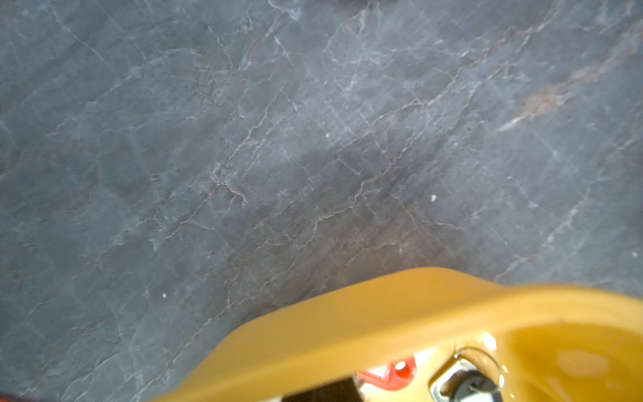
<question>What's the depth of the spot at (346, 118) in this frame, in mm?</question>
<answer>107 mm</answer>
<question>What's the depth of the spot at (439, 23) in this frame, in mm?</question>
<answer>106 mm</answer>
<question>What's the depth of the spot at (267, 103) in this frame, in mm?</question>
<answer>107 mm</answer>
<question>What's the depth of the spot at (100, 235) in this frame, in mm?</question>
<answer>109 mm</answer>
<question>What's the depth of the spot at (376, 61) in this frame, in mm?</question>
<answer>107 mm</answer>
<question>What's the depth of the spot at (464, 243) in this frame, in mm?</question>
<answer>106 mm</answer>
